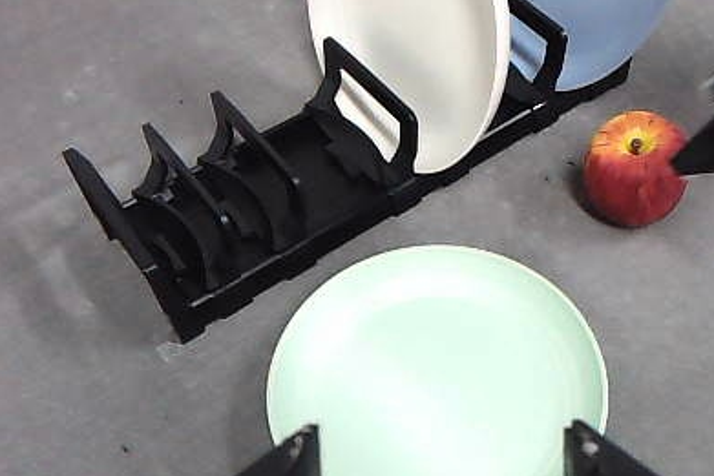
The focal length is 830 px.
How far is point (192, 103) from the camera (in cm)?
65.9
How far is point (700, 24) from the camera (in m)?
0.708
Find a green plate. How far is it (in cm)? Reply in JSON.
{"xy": [435, 391], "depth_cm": 51.0}
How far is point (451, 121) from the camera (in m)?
0.553
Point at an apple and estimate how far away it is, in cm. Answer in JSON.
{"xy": [632, 166], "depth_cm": 53.8}
